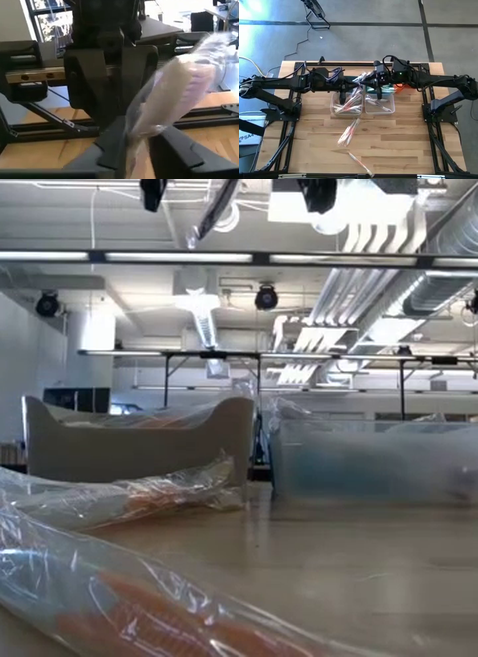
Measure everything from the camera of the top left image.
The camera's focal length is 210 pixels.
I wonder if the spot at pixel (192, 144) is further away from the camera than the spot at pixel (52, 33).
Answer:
No.
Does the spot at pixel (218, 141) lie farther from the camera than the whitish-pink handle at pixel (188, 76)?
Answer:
Yes.
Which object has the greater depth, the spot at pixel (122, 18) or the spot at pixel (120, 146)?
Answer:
spot at pixel (122, 18)
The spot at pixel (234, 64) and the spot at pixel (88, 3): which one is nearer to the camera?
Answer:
spot at pixel (88, 3)
